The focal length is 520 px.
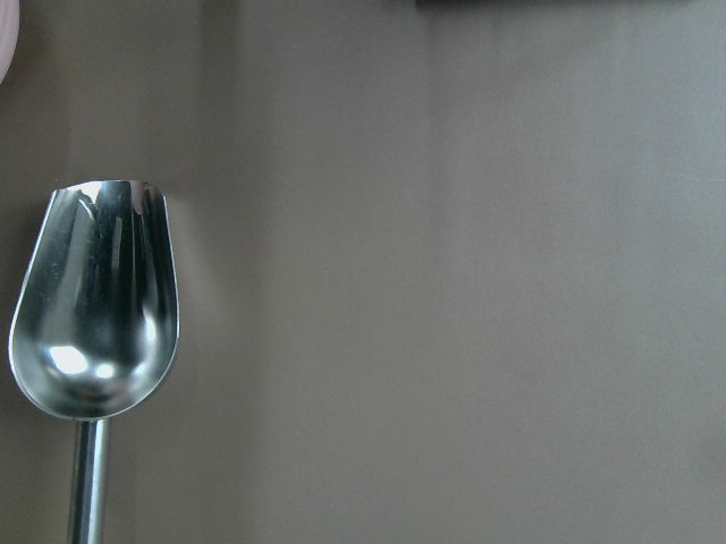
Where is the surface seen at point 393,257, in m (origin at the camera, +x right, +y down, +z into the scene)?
(0.019, -0.008, 0.347)

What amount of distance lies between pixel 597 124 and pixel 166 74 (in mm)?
286

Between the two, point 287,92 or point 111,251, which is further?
point 287,92

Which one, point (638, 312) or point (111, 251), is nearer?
point (111, 251)

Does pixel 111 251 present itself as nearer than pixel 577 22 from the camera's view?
Yes

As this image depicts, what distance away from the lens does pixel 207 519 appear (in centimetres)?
34.6

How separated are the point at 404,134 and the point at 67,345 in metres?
0.246

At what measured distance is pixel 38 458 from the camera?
1.125 ft

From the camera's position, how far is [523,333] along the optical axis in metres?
0.349

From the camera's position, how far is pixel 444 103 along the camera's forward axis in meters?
0.346

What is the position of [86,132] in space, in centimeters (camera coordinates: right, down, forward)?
(-18.1, -9.0, 34.1)

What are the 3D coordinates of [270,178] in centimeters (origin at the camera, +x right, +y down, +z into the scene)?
(-6.2, -6.0, 34.5)

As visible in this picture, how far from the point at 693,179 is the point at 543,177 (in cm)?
10.1

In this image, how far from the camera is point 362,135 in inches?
13.60

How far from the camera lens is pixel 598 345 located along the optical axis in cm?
35.0

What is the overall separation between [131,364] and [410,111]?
0.782 ft

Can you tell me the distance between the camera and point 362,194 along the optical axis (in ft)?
1.135

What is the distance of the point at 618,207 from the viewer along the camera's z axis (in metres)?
0.349

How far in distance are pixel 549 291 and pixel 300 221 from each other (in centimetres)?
17.2

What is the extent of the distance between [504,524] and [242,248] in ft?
0.830

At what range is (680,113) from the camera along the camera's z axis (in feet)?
1.144
